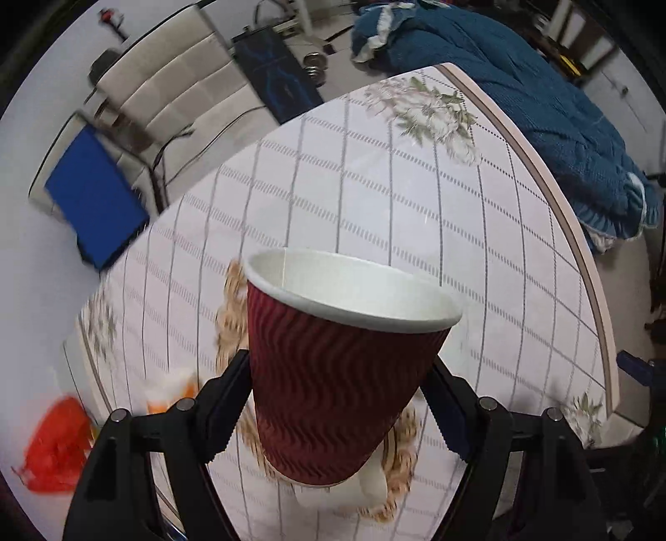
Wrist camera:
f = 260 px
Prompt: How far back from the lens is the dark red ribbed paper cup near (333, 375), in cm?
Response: 7.1 centimetres

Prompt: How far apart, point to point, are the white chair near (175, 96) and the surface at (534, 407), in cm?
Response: 119.6 centimetres

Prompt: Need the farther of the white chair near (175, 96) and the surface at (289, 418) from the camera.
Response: the white chair near (175, 96)

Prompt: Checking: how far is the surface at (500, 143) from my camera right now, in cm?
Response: 26.8 centimetres

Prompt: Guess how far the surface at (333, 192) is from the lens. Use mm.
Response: 290 millimetres

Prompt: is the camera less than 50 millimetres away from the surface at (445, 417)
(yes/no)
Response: no

